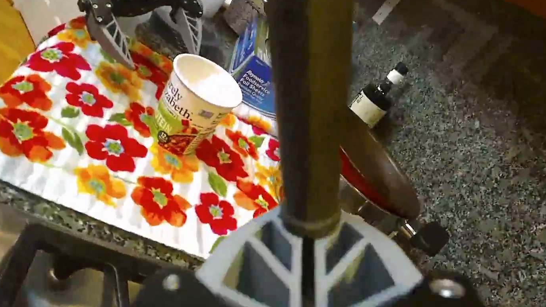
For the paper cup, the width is seven centimetres.
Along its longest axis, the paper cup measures eleven centimetres.
